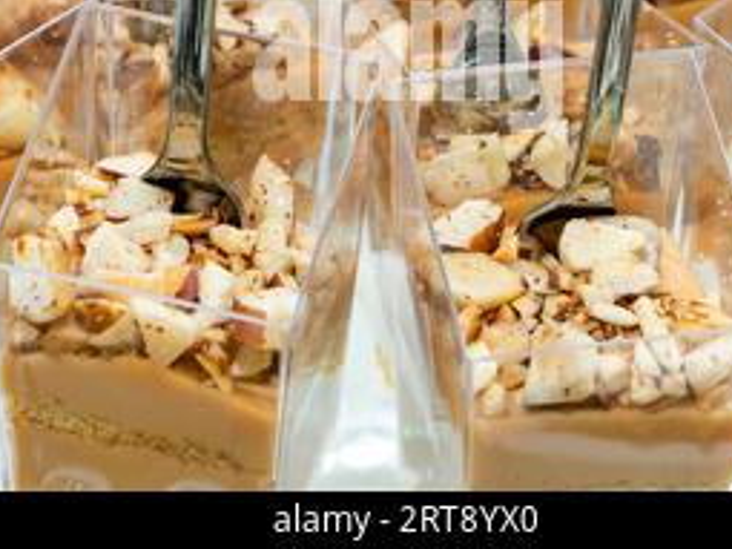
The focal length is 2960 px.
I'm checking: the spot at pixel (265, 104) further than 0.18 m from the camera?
Yep.
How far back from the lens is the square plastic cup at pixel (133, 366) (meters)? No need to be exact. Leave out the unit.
0.40
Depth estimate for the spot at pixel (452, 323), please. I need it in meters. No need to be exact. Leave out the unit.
0.40
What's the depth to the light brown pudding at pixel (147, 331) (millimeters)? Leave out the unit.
397
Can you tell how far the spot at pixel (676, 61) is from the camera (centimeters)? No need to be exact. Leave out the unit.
44
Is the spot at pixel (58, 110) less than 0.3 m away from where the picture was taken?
Nope.
